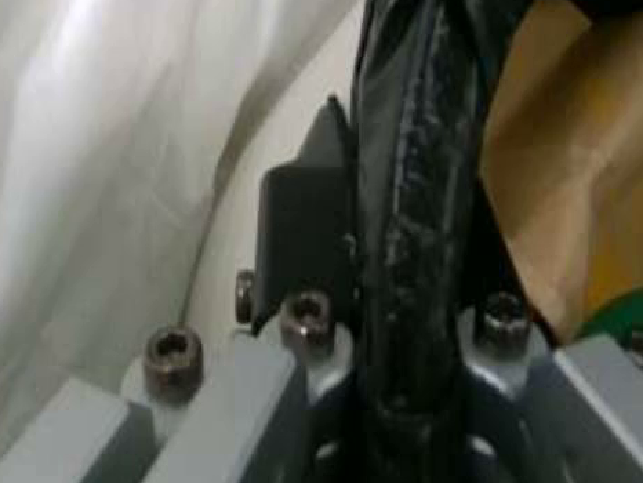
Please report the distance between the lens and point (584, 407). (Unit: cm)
8.1 cm

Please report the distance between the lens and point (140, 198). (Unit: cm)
22.1 cm

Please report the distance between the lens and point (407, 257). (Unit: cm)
9.7 cm

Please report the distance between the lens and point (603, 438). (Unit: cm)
7.8 cm

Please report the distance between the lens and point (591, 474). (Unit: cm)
8.1 cm

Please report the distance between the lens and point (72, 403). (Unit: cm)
8.0 cm

